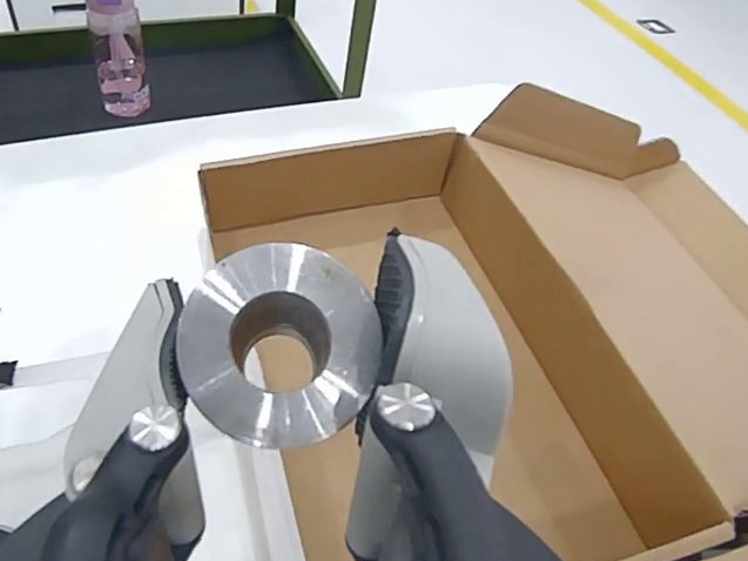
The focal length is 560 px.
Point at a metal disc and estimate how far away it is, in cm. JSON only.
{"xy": [296, 291], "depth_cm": 11.6}
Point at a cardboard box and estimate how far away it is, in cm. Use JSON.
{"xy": [687, 390], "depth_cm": 31.5}
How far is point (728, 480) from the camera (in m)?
0.274
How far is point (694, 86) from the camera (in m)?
1.818
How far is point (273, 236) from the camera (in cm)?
45.8
